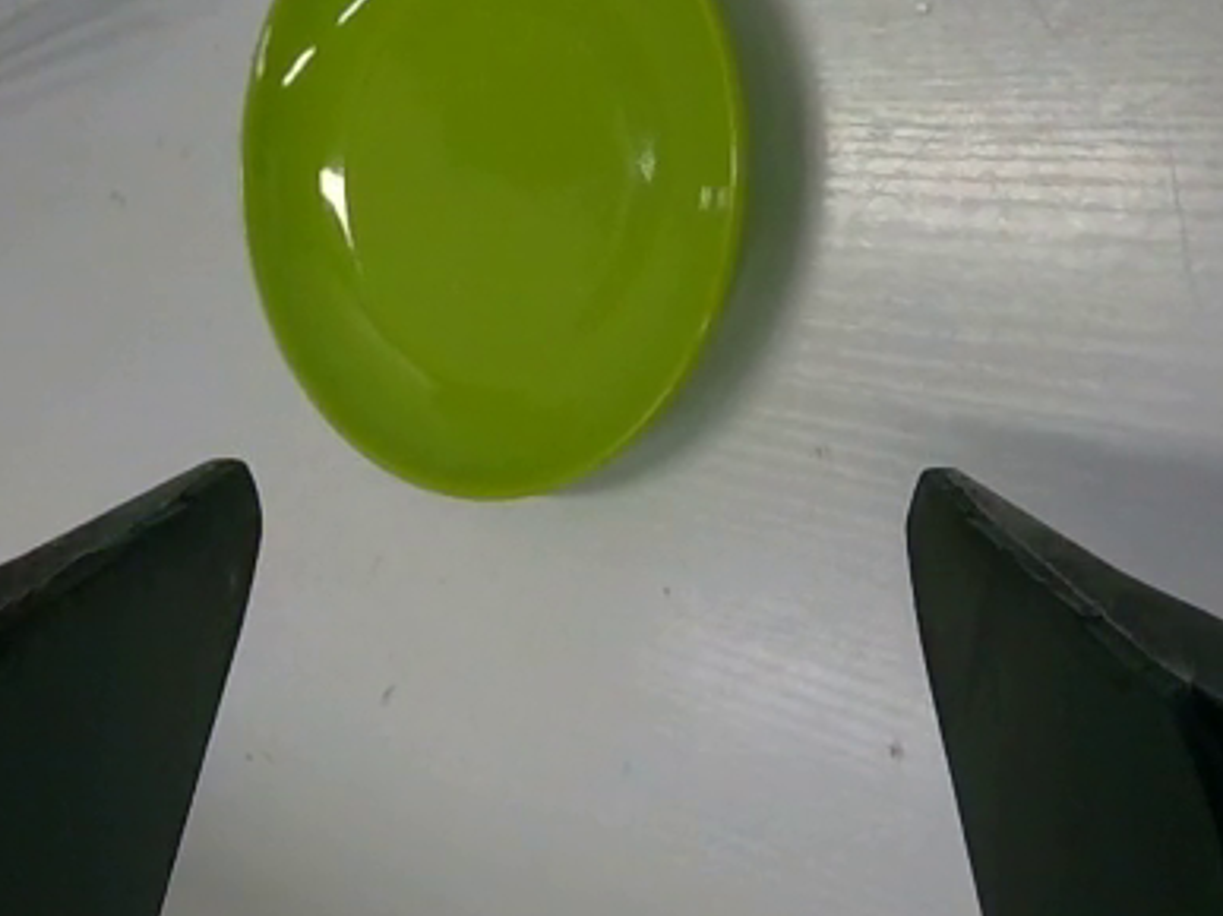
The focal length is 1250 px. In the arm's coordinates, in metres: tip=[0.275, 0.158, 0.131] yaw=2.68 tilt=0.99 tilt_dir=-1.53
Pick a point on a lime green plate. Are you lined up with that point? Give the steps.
Lime green plate: pixel (494, 115)
Going straight down, the gripper lands at: (946, 409)
Gap right in the picture ~ -0.105 m
Gap up in the picture ~ 0.064 m
Picture right, in the arm's axes = (cos(yaw), sin(yaw)) = (cos(2.68), sin(2.68)) = (-0.895, 0.445)
Picture up, in the arm's axes = (-sin(yaw), cos(yaw)) = (-0.445, -0.895)
Move = gap right * picture right + gap up * picture up = -0.105 * (-0.895, 0.445) + 0.064 * (-0.445, -0.895) = (0.065, -0.104) m
Target = tip + move = (0.275, 0.158) + (0.065, -0.104) = (0.340, 0.054) m
Distance to move = sqrt(0.065**2 + (-0.104)**2) = 0.123 m
Lined up (within 0.02 m)? 0.123 >= 0.02, so no
